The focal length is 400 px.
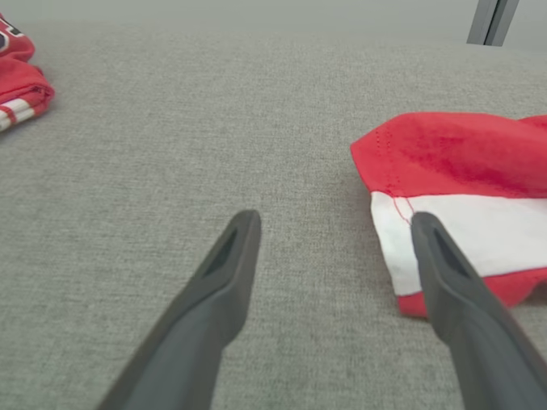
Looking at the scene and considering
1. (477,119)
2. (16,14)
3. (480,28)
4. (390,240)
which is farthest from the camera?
(16,14)

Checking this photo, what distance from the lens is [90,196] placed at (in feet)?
0.623

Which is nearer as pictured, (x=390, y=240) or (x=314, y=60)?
(x=390, y=240)

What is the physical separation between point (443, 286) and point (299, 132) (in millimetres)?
153

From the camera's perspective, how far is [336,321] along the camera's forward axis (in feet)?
0.450

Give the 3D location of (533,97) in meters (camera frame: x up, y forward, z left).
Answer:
(0.074, 0.239, -0.176)

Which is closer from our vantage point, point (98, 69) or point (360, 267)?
point (360, 267)

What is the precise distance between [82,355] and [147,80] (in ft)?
0.606

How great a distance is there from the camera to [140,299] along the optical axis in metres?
0.151

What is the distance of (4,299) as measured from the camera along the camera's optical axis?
156mm

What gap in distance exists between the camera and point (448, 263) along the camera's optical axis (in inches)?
3.18

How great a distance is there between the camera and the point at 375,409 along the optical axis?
11.8cm

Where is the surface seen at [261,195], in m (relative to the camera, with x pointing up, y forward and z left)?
(0.004, 0.182, 0.005)

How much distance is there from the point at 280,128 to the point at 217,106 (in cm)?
4.5

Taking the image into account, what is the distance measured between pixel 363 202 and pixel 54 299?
0.406 feet

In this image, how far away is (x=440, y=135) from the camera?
158mm

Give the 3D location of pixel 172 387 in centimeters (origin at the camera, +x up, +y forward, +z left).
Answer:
(-2.9, 6.6, 1.6)

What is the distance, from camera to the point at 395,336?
0.433 ft

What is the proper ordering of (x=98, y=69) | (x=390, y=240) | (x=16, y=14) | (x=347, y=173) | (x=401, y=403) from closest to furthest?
(x=401, y=403), (x=390, y=240), (x=347, y=173), (x=98, y=69), (x=16, y=14)

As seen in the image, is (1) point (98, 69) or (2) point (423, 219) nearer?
(2) point (423, 219)

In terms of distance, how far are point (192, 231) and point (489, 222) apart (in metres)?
0.121

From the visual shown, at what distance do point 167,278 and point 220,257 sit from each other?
7.2 cm

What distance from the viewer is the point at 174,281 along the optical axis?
0.154 m
